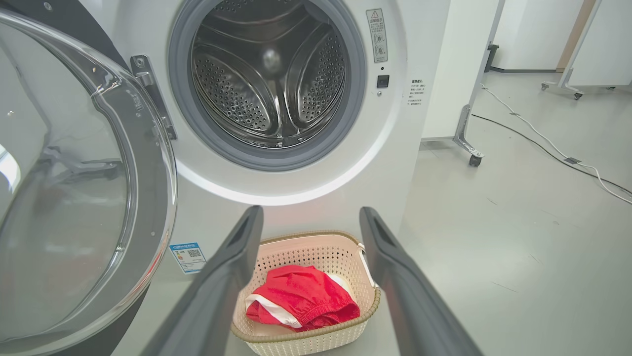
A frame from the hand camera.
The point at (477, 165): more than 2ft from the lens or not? Yes
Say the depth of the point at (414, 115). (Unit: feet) Looks like 1.5ft.
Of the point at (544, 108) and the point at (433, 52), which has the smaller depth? That's the point at (433, 52).
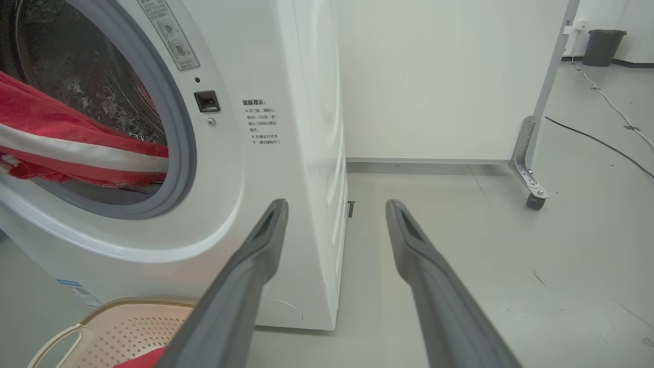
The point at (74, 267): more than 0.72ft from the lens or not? Yes
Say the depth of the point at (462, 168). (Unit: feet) Looks like 3.2ft.
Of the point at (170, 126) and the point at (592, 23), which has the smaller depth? That's the point at (170, 126).
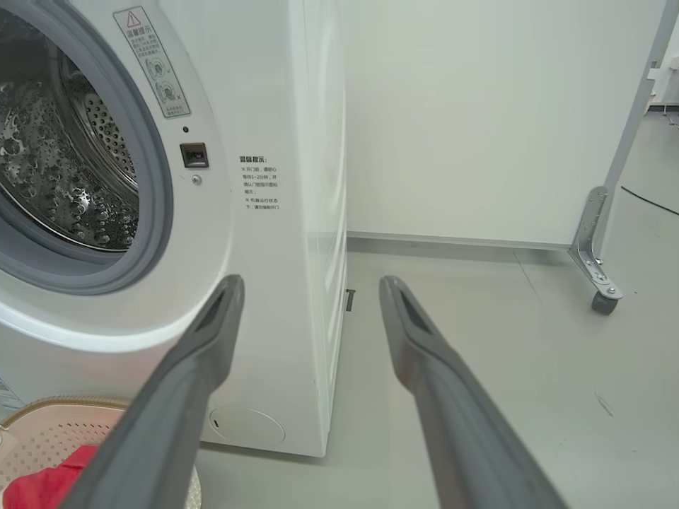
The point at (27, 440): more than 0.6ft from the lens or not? Yes
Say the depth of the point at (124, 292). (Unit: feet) Looks like 1.2ft.
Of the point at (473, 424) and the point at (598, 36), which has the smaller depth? That's the point at (473, 424).
